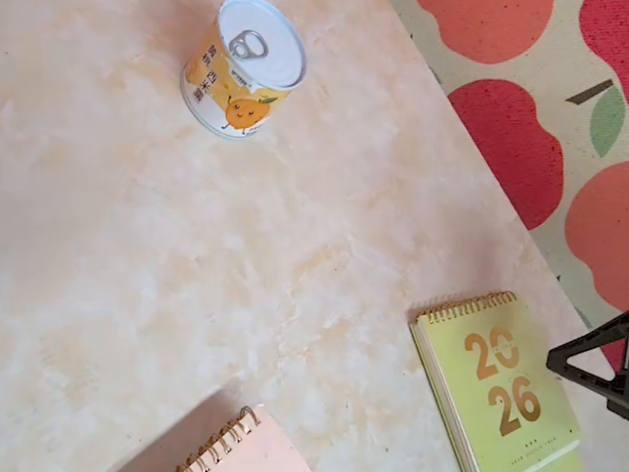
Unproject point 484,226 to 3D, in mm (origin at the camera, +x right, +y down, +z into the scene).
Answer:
(171, -7, 594)

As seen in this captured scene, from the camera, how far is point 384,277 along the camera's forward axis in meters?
0.47

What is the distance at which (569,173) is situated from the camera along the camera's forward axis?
2.215 ft

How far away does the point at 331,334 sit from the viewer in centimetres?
40.8

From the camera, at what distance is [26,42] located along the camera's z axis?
1.146ft

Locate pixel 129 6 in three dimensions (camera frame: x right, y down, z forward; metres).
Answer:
(-0.143, -0.162, 0.418)

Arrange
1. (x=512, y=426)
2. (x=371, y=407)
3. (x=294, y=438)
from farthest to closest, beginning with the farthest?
(x=512, y=426) → (x=371, y=407) → (x=294, y=438)

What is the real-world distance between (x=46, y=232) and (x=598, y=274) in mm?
621

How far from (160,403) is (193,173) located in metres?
0.16

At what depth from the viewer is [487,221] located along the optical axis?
60.3 cm

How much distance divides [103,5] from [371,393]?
0.33 metres

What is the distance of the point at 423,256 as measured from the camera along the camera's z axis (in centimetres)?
51.3

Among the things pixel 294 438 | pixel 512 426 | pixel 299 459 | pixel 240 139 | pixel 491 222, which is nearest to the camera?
pixel 299 459

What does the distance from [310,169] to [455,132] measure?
235 mm

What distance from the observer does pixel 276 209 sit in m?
0.42

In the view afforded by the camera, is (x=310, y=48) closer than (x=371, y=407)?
No

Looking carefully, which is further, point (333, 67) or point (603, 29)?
point (603, 29)

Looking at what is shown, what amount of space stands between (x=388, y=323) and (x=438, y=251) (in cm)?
10.9

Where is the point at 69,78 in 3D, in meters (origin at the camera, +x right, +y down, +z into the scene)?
(-0.166, -0.098, 0.358)

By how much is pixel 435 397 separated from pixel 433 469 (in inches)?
2.13

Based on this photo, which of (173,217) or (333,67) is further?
(333,67)

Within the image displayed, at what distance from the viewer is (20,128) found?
32.2 centimetres

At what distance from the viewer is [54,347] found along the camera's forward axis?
28.1 centimetres
